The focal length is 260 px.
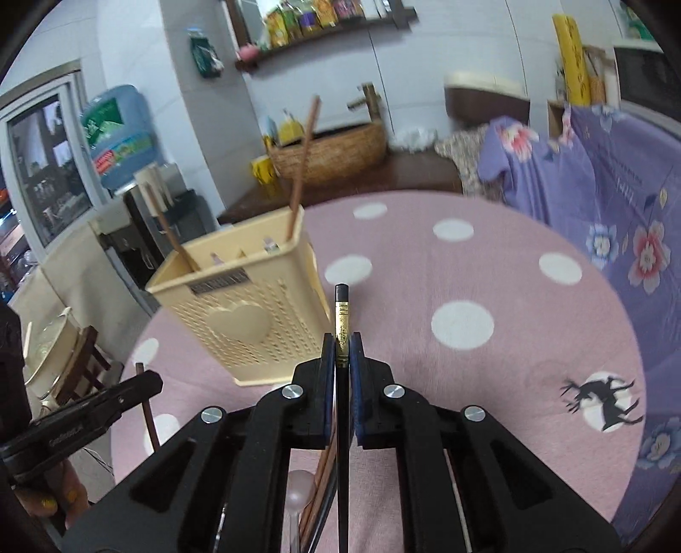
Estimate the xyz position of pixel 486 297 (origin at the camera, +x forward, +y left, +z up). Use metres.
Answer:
(0.280, -0.174, -0.027)

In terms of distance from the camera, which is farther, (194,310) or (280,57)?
(280,57)

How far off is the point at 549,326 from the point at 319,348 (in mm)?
248

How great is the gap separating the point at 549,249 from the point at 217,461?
0.442 m

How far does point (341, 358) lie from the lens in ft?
0.364

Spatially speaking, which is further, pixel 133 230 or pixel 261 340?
pixel 133 230

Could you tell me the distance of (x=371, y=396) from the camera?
0.255 ft

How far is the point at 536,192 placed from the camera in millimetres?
463

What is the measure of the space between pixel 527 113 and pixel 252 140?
3.572 feet

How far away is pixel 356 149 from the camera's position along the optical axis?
0.668 metres

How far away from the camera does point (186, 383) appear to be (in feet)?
0.933

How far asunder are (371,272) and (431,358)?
16.5cm

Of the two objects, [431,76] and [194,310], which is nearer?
[194,310]

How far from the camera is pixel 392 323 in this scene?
0.292 m

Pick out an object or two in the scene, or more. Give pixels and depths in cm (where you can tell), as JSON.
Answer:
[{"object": "purple floral cloth", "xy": [617, 213]}, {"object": "holder", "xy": [243, 315], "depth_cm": 19.5}, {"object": "gold band", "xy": [341, 315]}, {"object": "round table", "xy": [468, 277], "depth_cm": 31.4}]

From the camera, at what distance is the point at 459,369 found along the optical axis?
0.222m

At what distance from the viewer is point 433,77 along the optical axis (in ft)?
2.437

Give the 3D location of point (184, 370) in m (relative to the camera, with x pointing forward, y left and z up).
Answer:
(0.303, 0.221, -0.135)
